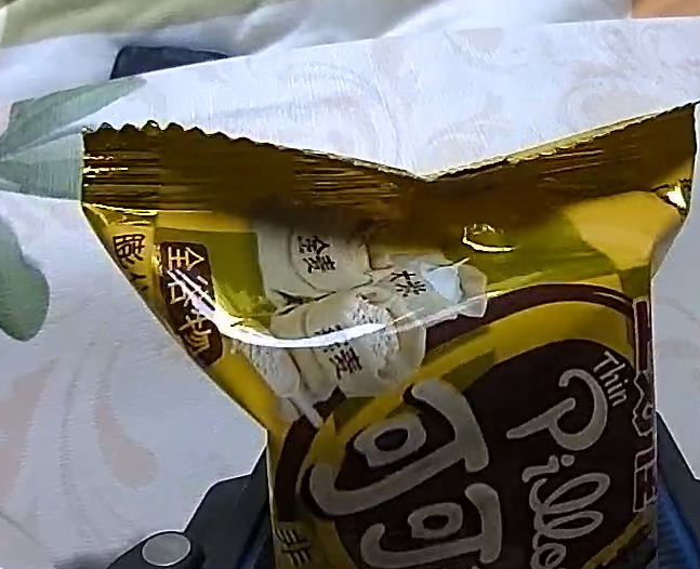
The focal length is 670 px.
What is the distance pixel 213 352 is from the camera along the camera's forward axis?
0.261ft

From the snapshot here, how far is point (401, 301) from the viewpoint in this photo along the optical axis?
79mm

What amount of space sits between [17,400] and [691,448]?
0.476 feet

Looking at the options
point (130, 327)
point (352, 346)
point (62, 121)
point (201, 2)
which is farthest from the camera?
point (201, 2)

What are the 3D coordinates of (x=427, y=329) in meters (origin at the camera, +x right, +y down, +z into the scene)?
(0.009, 0.005, 0.076)

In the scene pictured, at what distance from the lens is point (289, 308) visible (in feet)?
0.266

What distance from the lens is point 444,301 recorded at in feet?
0.254

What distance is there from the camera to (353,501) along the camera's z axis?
0.082 meters

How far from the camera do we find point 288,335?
0.258 feet

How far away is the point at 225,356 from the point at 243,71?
104 millimetres

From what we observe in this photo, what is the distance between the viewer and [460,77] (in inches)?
6.31

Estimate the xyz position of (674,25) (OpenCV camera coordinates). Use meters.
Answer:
(0.095, -0.079, 0.173)

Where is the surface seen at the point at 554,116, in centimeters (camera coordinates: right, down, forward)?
(4.9, -4.1, 15.4)

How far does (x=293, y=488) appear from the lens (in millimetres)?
82

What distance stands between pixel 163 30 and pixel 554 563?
0.370 m

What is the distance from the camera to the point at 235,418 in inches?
5.10

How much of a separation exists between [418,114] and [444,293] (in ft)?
0.285

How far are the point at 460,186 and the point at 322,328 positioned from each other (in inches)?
0.98

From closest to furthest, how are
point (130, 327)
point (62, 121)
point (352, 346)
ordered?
point (352, 346) → point (130, 327) → point (62, 121)

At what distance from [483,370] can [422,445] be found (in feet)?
0.039

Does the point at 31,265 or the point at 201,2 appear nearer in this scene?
the point at 31,265

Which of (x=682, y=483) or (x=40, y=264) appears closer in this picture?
(x=682, y=483)

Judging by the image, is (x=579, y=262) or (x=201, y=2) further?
(x=201, y=2)
